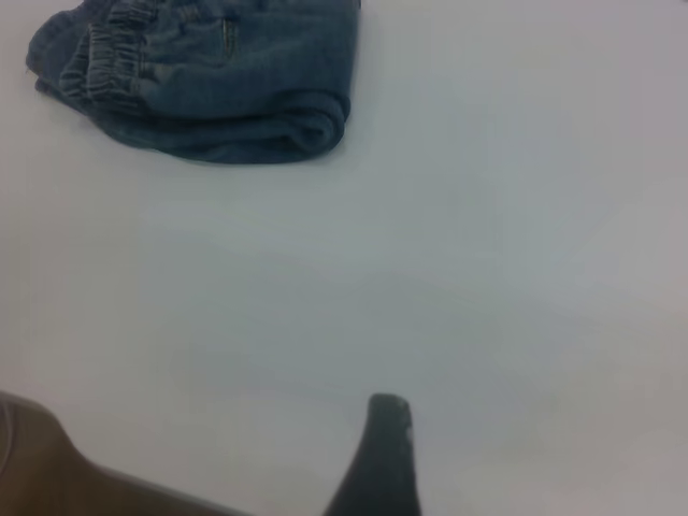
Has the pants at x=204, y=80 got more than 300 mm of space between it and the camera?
Yes.
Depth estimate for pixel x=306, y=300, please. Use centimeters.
46.6
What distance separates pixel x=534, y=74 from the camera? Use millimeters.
584
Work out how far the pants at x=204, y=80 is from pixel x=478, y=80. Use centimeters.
23.8
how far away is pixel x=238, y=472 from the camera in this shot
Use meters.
0.403
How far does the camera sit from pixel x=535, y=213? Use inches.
19.8
